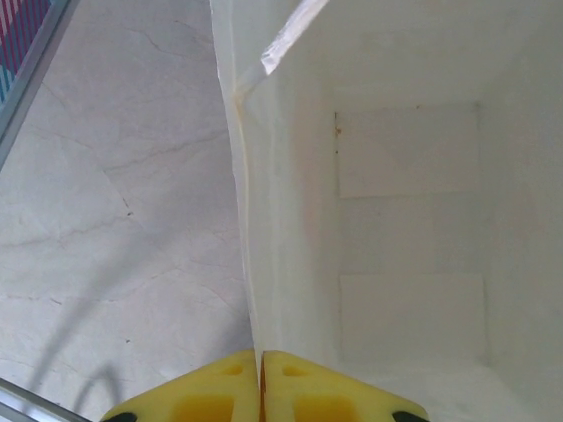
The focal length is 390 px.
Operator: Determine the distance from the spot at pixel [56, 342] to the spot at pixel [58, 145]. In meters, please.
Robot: About 0.175 meters apart.
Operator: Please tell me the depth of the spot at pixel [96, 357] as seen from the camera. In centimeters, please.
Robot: Approximately 32.2 centimeters.
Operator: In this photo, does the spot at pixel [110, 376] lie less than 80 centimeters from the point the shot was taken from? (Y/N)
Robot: Y
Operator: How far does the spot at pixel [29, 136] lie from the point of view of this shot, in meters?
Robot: Depth: 0.347 meters.
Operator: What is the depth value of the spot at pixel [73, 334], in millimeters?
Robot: The camera is 325 millimeters from the spot at pixel [73, 334].
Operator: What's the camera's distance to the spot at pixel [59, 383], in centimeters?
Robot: Roughly 32.0 centimeters from the viewpoint.
